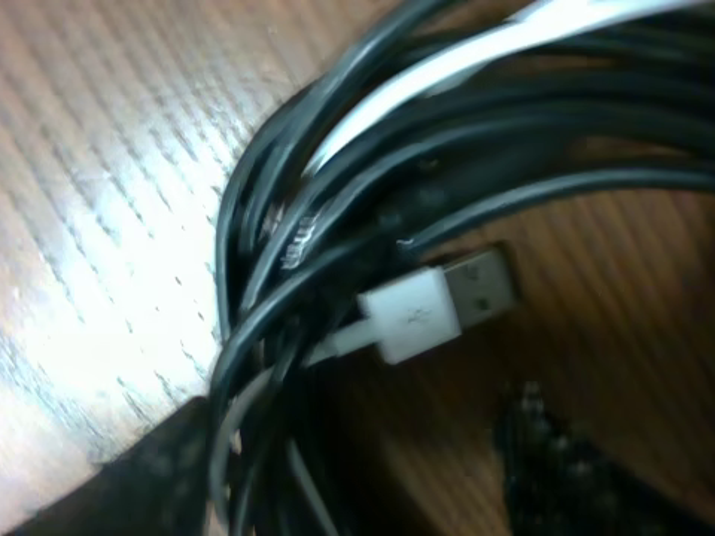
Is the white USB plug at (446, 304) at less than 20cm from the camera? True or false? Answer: true
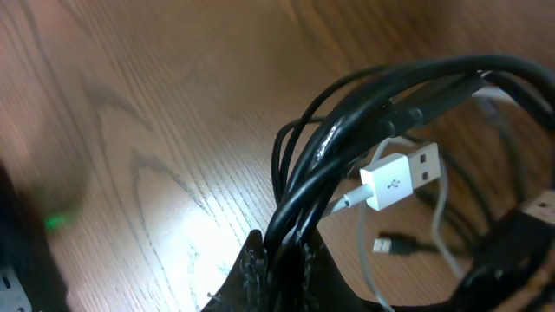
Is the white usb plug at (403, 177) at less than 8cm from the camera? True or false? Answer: false
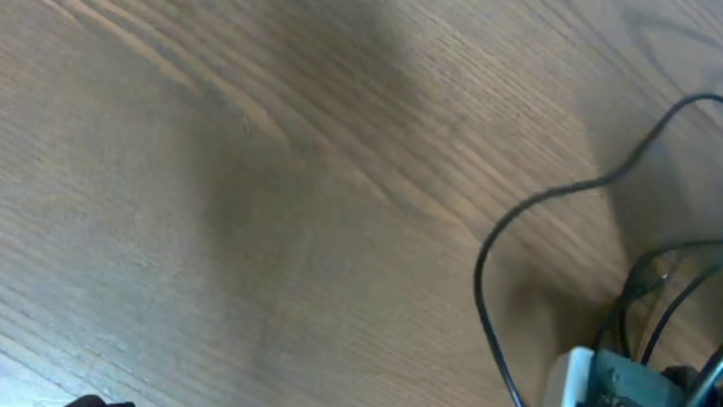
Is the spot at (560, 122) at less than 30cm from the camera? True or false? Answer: false
